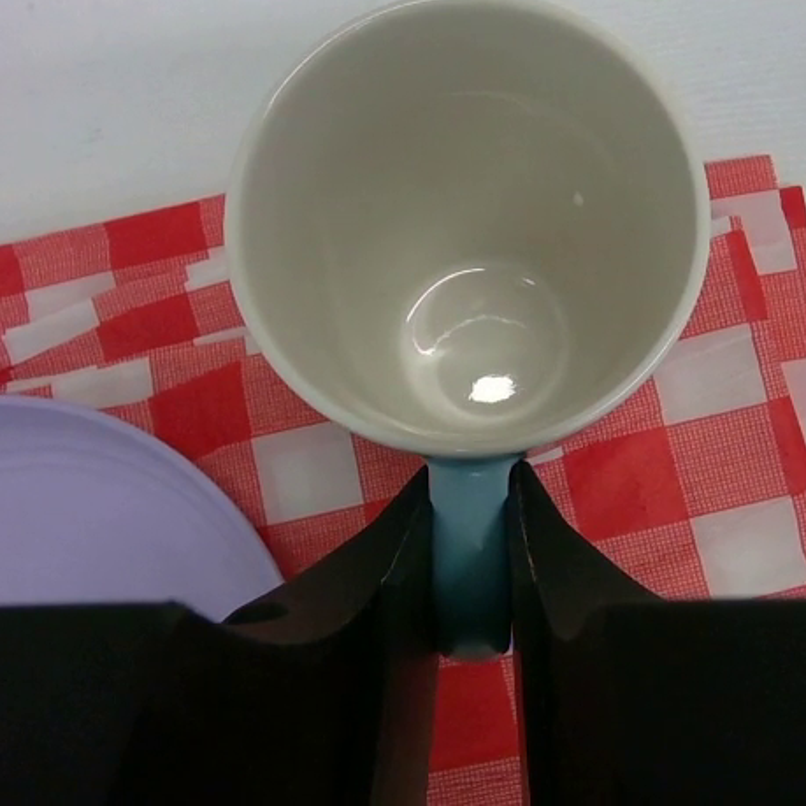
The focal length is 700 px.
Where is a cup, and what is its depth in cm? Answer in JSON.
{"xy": [469, 201], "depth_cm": 15.9}
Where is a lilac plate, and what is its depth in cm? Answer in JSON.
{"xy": [64, 506], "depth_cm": 21.5}
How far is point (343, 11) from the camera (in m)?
0.250
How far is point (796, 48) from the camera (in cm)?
24.4
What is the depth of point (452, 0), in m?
0.119
